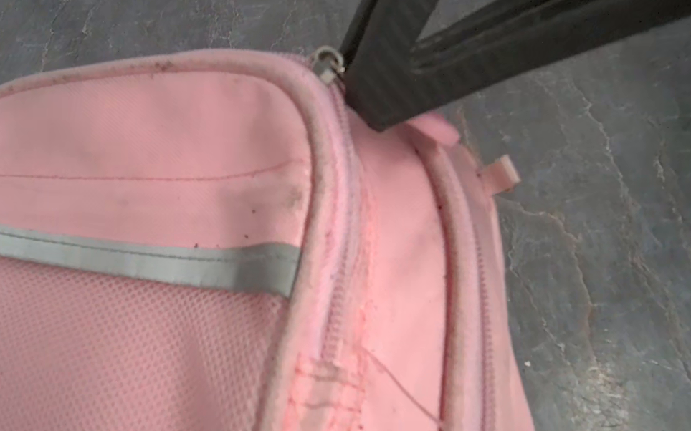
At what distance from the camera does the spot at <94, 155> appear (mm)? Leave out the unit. 143
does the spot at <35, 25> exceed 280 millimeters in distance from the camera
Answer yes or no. Yes
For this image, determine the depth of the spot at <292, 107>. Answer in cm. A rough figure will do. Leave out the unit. 12
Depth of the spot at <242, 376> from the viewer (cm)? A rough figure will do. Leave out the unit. 10
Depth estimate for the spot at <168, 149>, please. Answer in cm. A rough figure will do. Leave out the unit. 13
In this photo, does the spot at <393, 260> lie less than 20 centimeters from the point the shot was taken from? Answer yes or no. Yes
